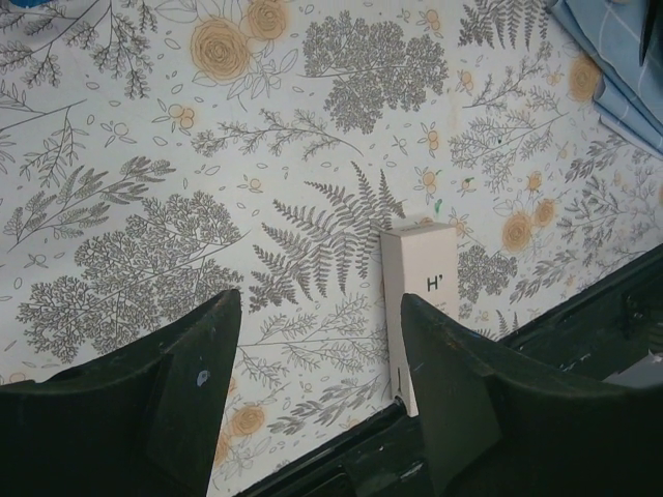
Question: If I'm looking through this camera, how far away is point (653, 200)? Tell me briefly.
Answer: Around 50.0 centimetres.

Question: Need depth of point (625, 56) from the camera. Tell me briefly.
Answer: Around 42.1 centimetres.

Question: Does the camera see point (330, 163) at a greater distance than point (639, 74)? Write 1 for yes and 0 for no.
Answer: 0

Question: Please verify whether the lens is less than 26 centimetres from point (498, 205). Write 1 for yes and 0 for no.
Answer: 0

